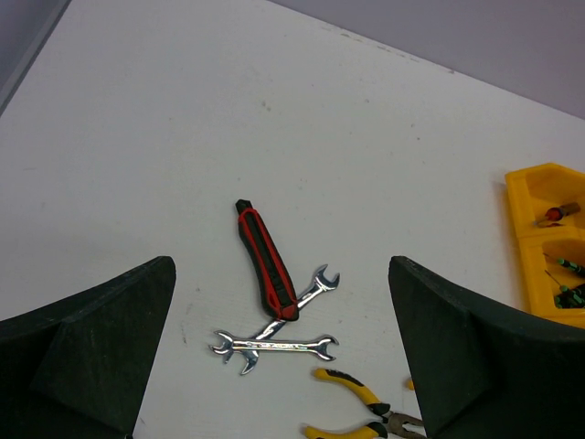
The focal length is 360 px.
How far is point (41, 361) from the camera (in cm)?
7.2
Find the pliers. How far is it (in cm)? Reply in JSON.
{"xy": [393, 422], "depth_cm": 39.5}
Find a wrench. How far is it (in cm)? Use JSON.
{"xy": [232, 343], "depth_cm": 38.4}
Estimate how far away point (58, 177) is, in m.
0.398
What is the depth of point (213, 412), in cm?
35.5
